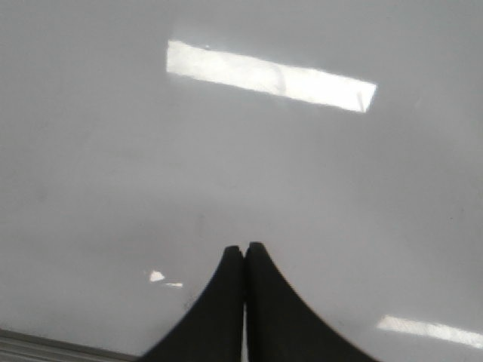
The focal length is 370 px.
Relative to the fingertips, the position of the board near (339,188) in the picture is higher.
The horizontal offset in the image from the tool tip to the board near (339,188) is 5 centimetres right.
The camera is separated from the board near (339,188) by 21 centimetres.
